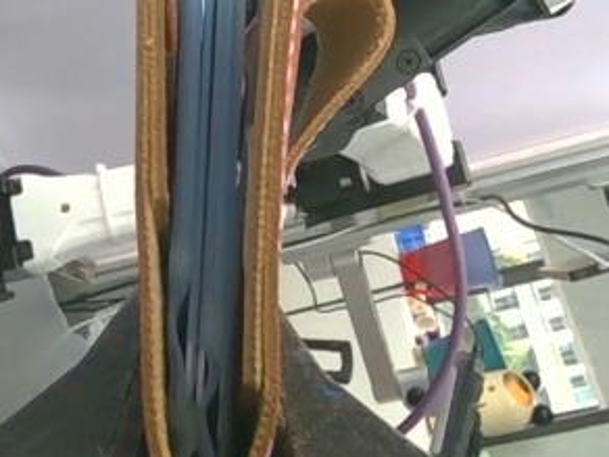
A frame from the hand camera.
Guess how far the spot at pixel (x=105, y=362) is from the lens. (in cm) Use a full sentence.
The z-distance from the camera to the spot at pixel (x=105, y=362) is 10.2 cm.
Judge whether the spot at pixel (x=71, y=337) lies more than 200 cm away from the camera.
no
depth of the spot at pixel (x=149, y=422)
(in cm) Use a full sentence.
From the viewpoint of this photo, the spot at pixel (x=149, y=422) is 8.9 cm away.
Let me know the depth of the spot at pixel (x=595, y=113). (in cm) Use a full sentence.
From the viewpoint of this photo, the spot at pixel (x=595, y=113) is 91.2 cm away.
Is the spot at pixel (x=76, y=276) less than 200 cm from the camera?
yes
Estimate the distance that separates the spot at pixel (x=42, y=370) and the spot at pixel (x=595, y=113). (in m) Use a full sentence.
The estimated distance from the spot at pixel (x=595, y=113) to the spot at pixel (x=42, y=370) is 0.612 m.
